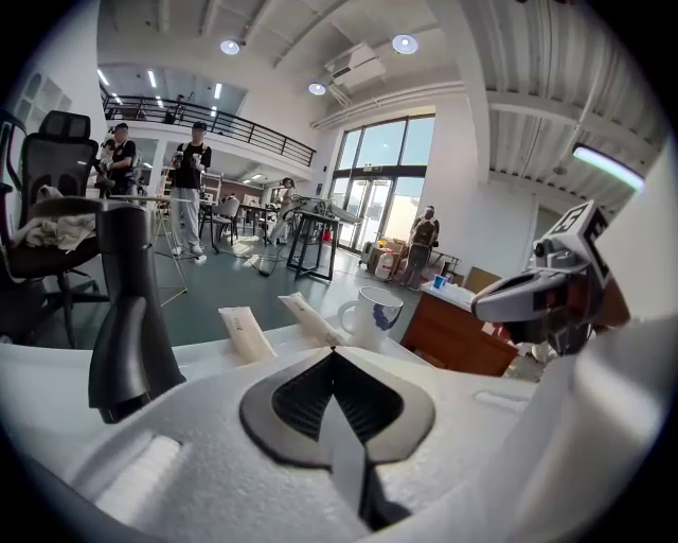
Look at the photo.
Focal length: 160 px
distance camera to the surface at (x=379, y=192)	4.212 meters
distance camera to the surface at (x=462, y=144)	2.302 meters
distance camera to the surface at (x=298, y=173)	5.431 meters
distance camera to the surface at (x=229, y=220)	2.302 meters
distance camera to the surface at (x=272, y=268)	1.908 meters
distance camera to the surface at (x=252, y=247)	2.587 meters
